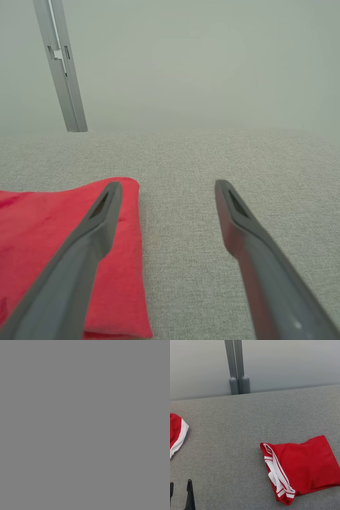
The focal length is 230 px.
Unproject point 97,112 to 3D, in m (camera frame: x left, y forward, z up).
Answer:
(0.239, 0.756, 0.187)

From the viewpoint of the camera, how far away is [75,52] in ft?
2.151

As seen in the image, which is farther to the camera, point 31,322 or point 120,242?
point 120,242

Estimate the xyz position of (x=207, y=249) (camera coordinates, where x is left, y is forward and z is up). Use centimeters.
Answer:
(-3.5, 22.7, -7.6)

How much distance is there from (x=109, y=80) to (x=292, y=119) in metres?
0.595

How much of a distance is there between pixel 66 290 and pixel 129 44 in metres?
0.710

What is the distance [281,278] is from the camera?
0.065 m

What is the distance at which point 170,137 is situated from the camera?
1.463 feet

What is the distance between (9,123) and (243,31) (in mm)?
789

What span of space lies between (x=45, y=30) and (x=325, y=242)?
2.569 ft

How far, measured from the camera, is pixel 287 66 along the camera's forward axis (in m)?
0.689

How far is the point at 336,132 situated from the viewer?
2.638 feet

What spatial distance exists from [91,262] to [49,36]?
75.8cm

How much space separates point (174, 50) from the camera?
0.661 meters

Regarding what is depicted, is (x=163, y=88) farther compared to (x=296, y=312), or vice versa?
(x=163, y=88)

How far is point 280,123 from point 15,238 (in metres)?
0.799

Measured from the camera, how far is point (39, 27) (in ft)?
2.028

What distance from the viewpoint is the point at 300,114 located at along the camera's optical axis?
2.516 ft

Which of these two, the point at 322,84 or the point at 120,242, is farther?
the point at 322,84

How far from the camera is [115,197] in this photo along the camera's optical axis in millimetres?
97

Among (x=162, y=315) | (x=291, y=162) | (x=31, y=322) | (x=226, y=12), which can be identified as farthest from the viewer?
(x=226, y=12)

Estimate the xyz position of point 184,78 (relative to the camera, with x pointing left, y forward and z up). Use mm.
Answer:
(-43, 701, 275)

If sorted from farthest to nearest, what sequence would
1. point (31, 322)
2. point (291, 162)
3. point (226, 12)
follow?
1. point (226, 12)
2. point (291, 162)
3. point (31, 322)
